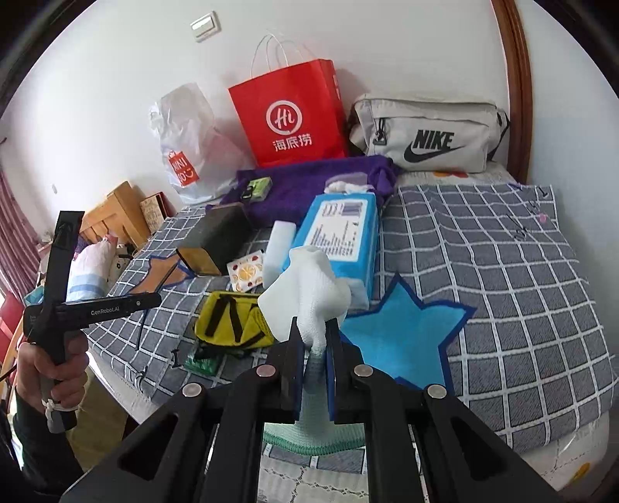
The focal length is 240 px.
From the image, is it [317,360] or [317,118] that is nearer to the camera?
[317,360]

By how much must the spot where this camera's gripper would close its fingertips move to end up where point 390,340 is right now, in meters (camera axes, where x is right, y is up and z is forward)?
(0.074, -0.038, 0.087)

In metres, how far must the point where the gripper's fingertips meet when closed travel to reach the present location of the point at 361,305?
0.130

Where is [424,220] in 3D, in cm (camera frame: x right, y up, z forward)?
(16.8, 6.6, 33.4)

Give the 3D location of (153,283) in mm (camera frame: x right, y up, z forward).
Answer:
(-317, -40, 391)

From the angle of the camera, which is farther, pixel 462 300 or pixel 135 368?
pixel 135 368

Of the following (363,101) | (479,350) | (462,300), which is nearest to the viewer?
(479,350)

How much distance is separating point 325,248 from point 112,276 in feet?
3.908

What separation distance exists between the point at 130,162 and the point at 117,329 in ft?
2.722

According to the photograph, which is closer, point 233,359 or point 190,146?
point 233,359

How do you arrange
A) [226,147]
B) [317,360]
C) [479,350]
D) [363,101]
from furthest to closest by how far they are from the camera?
[226,147], [363,101], [479,350], [317,360]

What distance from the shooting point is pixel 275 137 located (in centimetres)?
50.3

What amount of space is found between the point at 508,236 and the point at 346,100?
49.0 centimetres

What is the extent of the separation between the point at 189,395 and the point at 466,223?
0.390m

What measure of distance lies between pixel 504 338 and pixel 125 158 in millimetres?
1289

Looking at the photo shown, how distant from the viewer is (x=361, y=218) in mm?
279

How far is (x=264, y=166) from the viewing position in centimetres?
57.4

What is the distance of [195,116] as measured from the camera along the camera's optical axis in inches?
16.89

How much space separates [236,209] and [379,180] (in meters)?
0.256

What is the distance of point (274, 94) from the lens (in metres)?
0.425

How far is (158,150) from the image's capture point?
693 mm

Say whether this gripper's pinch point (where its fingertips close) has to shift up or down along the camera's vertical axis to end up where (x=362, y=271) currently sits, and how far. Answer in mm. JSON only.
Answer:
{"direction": "up", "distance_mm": 29}

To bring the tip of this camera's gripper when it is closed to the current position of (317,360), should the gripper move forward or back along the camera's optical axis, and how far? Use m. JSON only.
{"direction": "back", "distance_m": 0.026}

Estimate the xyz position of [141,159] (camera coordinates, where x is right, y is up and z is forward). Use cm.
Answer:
(-71.7, 43.3, 72.8)

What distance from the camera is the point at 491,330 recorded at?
187 millimetres

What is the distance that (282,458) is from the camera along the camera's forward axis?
0.507 ft

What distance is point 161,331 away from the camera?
0.978 feet
